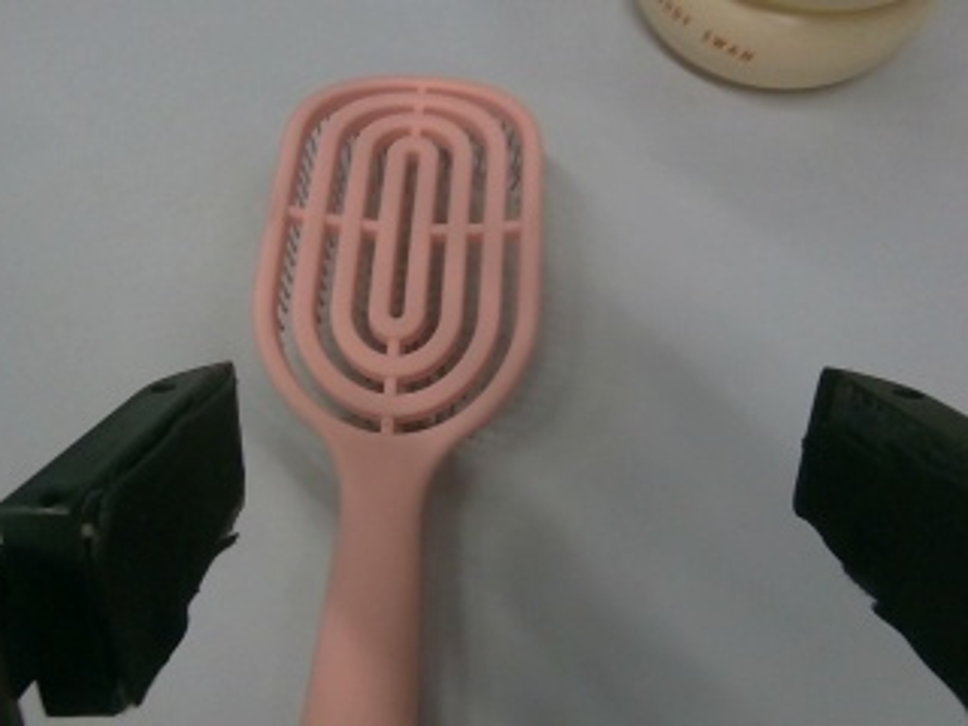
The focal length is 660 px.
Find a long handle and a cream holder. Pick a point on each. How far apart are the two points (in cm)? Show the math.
Long handle: at (361, 691), depth: about 13.7 cm
Cream holder: at (763, 43), depth: about 20.7 cm
Gap in the image plane: about 20.6 cm
Depth gap = 20.7 - 13.7 = 7.0 cm
Distance = sqrt(gap in the image plane^2 + depth gap^2) = sqrt(20.6^2 + 7.0^2) = 21.8 cm
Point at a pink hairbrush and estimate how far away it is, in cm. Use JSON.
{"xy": [403, 246], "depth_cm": 17.8}
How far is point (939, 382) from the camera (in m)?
0.193
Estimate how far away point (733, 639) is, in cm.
17.0
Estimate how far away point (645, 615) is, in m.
0.172
